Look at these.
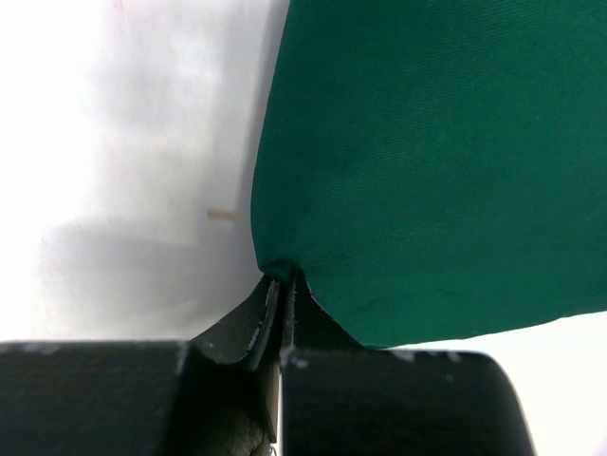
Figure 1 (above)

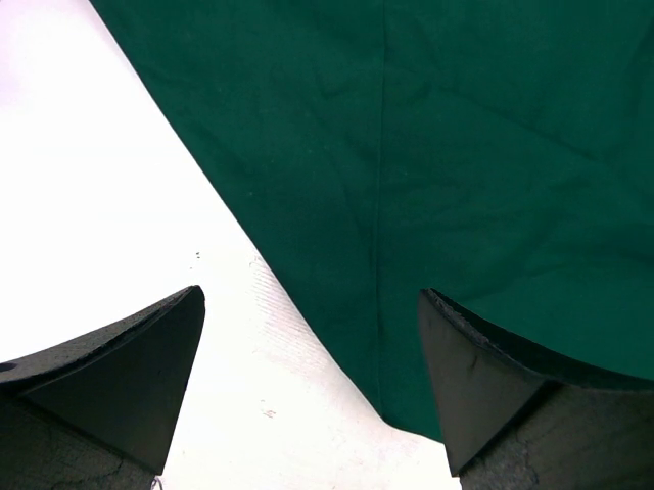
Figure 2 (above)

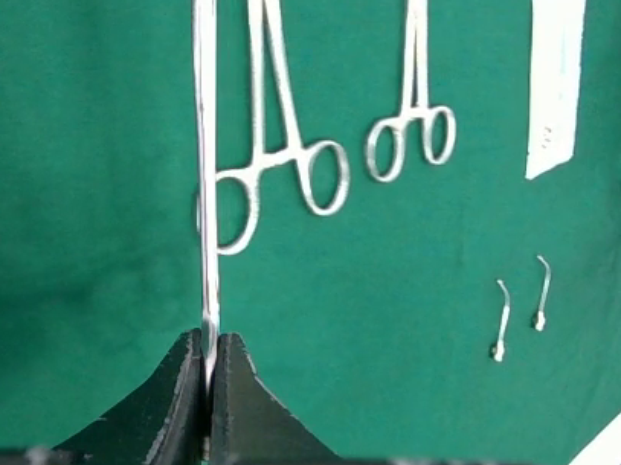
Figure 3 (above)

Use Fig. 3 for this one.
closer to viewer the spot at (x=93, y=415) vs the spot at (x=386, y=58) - The spot at (x=93, y=415).
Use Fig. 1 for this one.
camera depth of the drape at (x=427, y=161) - 6.0 inches.
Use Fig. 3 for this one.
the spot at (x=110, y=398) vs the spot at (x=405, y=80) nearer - The spot at (x=110, y=398).
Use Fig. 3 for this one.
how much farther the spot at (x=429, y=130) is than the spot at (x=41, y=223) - 4.6 inches.
